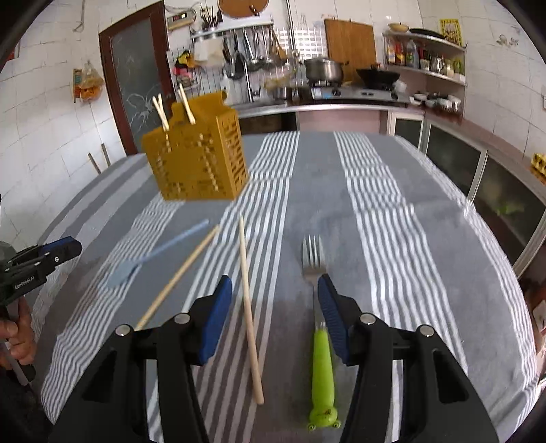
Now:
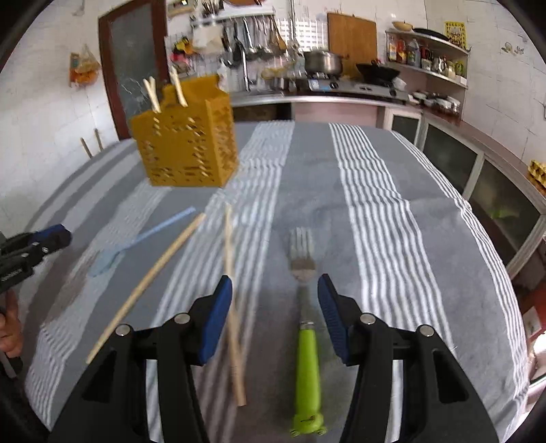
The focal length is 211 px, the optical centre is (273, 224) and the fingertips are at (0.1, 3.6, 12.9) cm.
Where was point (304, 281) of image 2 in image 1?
[314, 286]
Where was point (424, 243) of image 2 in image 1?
[429, 245]
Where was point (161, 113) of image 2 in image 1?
[171, 131]
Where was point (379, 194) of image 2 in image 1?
[385, 200]
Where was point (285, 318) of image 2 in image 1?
[300, 322]
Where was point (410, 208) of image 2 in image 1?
[414, 211]
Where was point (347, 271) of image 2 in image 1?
[356, 276]
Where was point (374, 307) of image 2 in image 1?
[382, 308]
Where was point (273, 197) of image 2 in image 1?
[283, 208]
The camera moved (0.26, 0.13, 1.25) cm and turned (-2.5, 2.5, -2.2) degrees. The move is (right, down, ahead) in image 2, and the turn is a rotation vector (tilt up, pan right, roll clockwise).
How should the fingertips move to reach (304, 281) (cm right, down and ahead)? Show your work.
Same point in image 1: (314, 286)
Lens distortion: small
Corrected for the turn = (314, 286) rotated by (2.5, -2.5, 2.2) degrees = (302, 277)
Parallax in y = 277 - 281 = -4 px, too small to triangulate
Depth: about 17.7 cm
Right of the camera: about 2.7 cm
Down from the camera: about 5.0 cm
From the fingertips = (right, down, depth) - fingertips = (2.7, 5.0, 17.7) - (0.1, 3.6, 12.9) = (2.6, 1.4, 4.8) cm
If I closed now, would that point be between the fingertips? no
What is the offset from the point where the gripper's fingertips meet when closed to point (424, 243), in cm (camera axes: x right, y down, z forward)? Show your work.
Same point in image 1: (429, 245)
Lens distortion: too large to triangulate
Depth: about 18.8 cm
Right of the camera: about 16.7 cm
Down from the camera: about 2.2 cm
From the fingertips = (right, down, depth) - fingertips = (16.7, 2.2, 18.8) - (0.1, 3.6, 12.9) = (16.6, -1.4, 5.9) cm
If I closed now, would that point be between the fingertips? no
